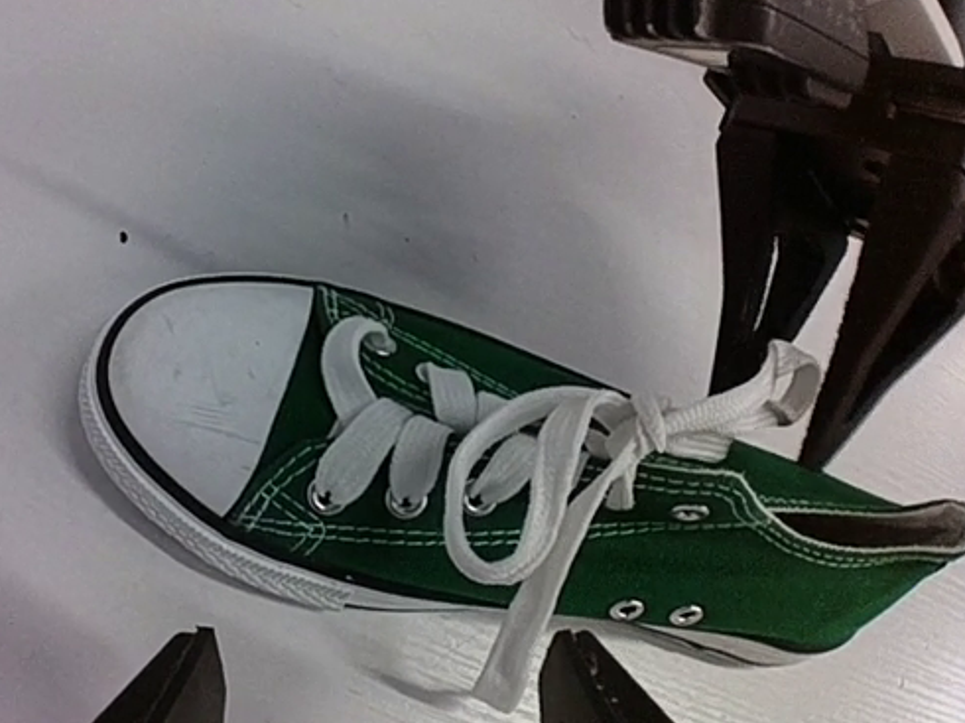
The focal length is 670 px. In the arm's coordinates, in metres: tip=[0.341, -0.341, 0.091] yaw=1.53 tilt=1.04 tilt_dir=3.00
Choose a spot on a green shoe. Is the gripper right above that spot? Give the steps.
Green shoe: pixel (349, 450)
Where the gripper would land: (340, 683)
Offset right in the picture: about -0.004 m
Offset up in the picture: about 0.050 m
Picture right, in the arm's axes = (cos(yaw), sin(yaw)) = (cos(1.53), sin(1.53)) = (0.041, 0.999)
Picture up, in the arm's axes = (-sin(yaw), cos(yaw)) = (-0.999, 0.041)
Move = offset right * picture right + offset up * picture up = -0.004 * (0.041, 0.999) + 0.050 * (-0.999, 0.041) = (-0.050, -0.002) m
New position = tip + move = (0.341, -0.341) + (-0.050, -0.002) = (0.291, -0.343) m
Length of the move = sqrt((-0.050)^2 + (-0.002)^2) = 0.050 m
Lined up (within 0.02 m)? 0.050 >= 0.02, so no
